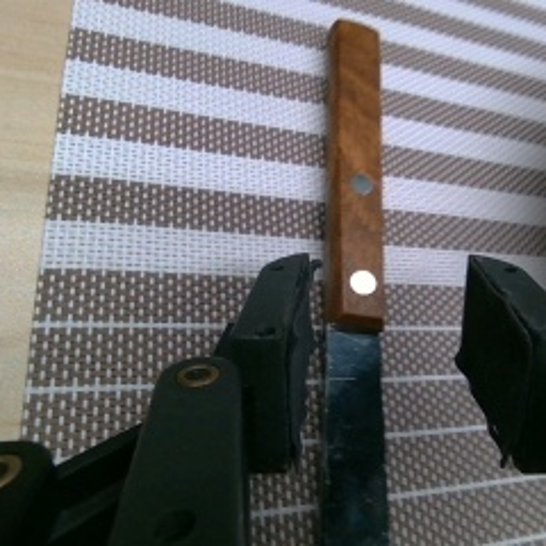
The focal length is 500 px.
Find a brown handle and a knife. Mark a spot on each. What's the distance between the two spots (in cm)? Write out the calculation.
Brown handle: pixel (356, 221), depth ≈ 11.9 cm
Knife: pixel (353, 424), depth ≈ 9.0 cm
Offset in the image plane ≈ 4.0 cm
Depth offset = 11.9 - 9.0 = 2.9 cm
Distance = √(offset in the image plane² + depth offset²) = √(4.0² + 2.9²) = 4.9 cm
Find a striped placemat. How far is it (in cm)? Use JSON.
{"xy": [189, 176], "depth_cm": 12.1}
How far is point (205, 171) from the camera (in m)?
0.123
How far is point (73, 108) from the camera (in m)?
0.117
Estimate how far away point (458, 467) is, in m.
0.115
